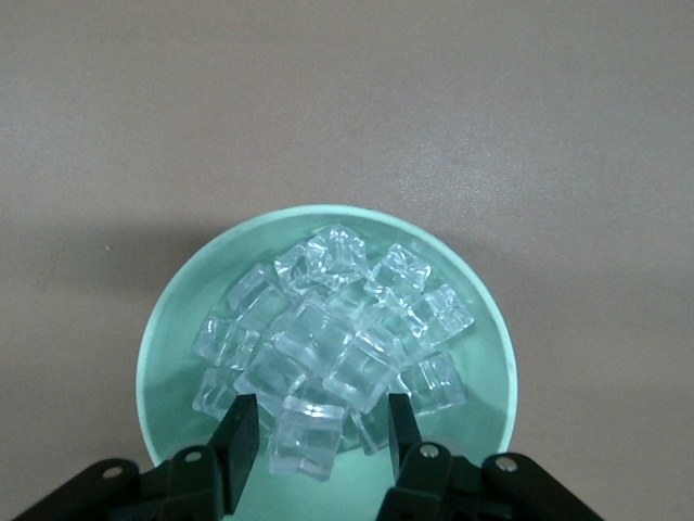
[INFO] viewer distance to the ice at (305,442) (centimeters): 15.8
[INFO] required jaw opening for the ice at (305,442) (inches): 1.0
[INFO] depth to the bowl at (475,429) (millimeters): 153
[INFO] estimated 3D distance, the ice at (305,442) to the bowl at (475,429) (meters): 0.063
